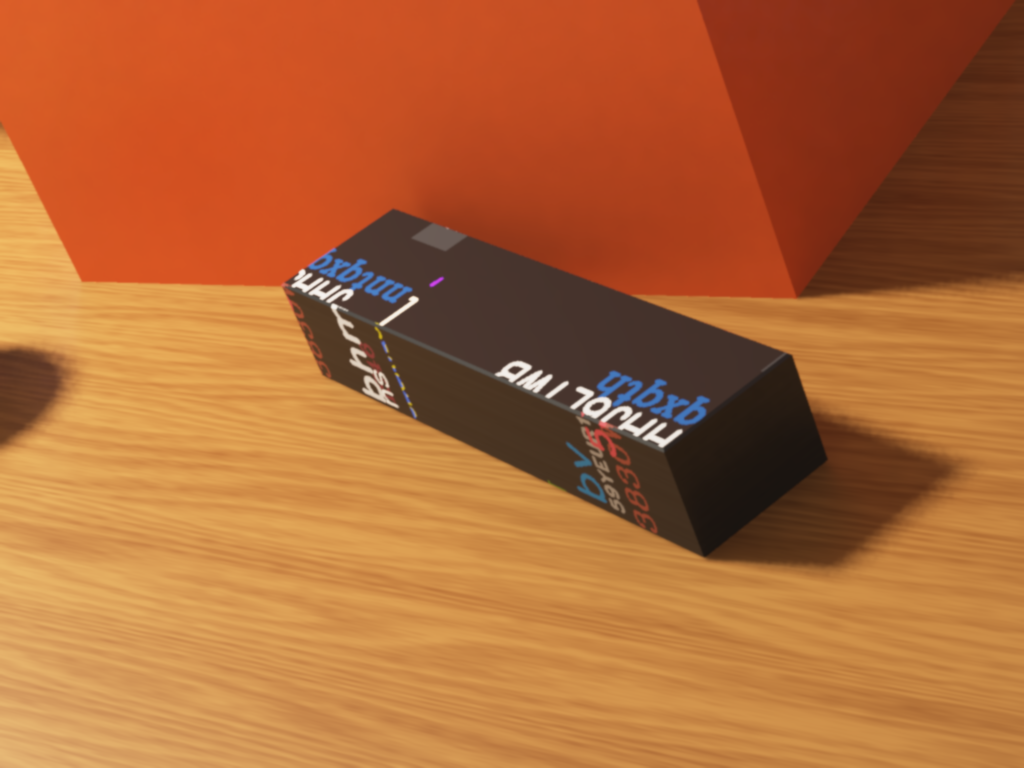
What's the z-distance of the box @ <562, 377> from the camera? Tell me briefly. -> Roughly 70.5 cm.
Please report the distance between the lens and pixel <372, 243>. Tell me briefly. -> Roughly 81.0 cm.
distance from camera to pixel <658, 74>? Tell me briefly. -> Approximately 74.2 cm.
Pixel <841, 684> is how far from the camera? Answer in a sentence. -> I'd estimate 61.9 cm.
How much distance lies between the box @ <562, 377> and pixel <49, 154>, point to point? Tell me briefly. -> Roughly 28.1 cm in a straight line.
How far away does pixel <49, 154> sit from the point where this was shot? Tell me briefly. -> Roughly 90.9 cm.
